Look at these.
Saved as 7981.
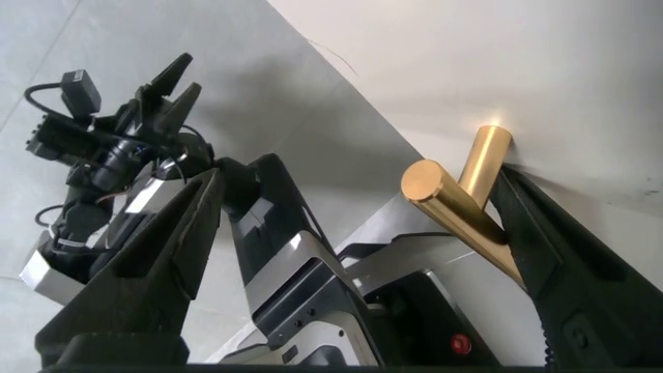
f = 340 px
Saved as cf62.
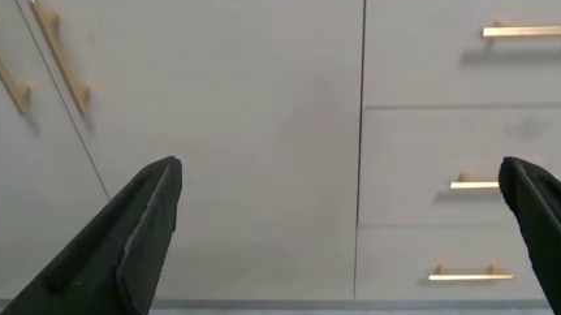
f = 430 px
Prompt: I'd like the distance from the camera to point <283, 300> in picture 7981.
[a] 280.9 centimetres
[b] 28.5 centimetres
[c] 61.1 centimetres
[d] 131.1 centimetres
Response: c

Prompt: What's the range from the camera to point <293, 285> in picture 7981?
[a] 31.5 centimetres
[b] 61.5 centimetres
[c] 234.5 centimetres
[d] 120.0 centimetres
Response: b

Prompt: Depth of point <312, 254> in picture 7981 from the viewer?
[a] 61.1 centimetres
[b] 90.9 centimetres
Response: a

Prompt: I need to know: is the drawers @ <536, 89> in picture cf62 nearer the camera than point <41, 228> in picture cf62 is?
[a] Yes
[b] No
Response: a

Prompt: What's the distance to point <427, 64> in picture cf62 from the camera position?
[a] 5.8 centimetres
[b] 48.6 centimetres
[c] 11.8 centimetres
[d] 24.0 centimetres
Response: b

